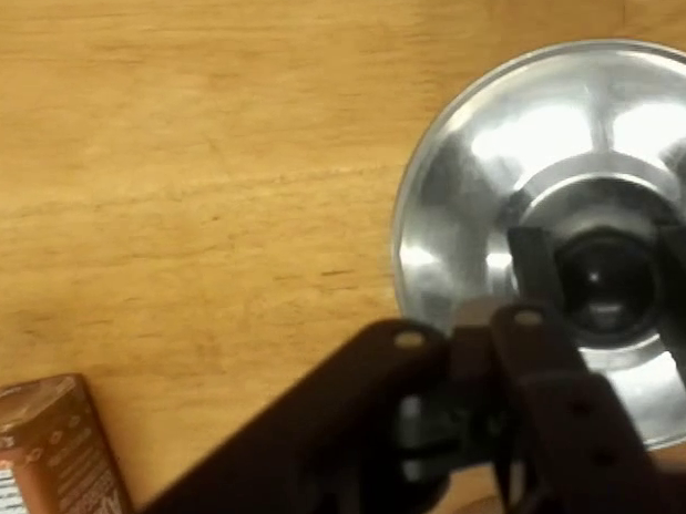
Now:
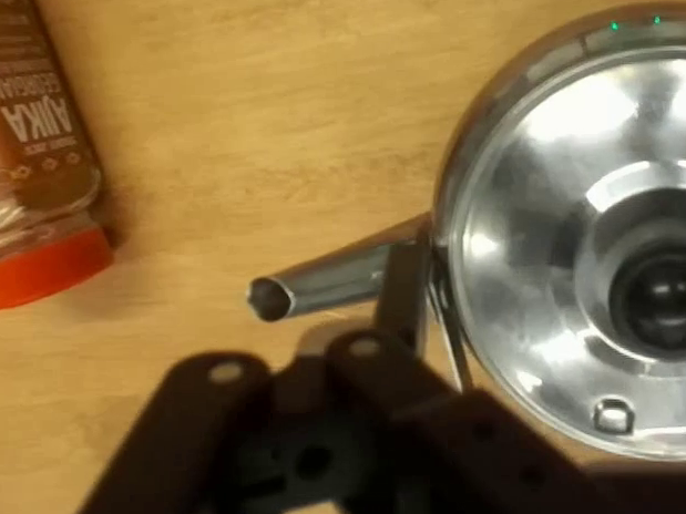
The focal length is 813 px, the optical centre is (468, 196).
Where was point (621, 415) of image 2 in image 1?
out of view
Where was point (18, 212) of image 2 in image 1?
out of view
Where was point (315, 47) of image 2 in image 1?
hidden
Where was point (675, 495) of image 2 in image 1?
on the gripper
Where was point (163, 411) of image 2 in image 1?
on the gripper
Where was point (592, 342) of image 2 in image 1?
out of view
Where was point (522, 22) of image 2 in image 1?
hidden
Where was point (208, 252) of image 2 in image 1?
out of view
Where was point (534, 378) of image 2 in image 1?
out of view
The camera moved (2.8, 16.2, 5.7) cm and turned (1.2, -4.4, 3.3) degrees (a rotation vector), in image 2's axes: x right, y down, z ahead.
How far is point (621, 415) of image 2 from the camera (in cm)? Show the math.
In image 1: out of view, so can't triangulate
Depth by eye ≈ 17.8 cm
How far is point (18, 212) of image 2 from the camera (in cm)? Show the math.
In image 1: out of view, so can't triangulate
Depth by eye ≈ 24.7 cm
